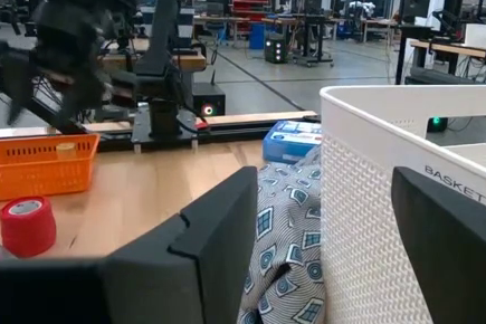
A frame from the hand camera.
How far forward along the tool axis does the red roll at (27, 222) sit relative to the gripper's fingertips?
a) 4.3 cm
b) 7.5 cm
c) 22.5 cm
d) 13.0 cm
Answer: c
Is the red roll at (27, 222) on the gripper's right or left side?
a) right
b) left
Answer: b
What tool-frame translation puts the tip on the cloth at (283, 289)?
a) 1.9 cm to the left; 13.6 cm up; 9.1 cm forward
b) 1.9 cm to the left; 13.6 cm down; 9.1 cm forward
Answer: b
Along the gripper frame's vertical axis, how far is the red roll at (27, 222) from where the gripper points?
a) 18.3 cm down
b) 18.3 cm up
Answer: a
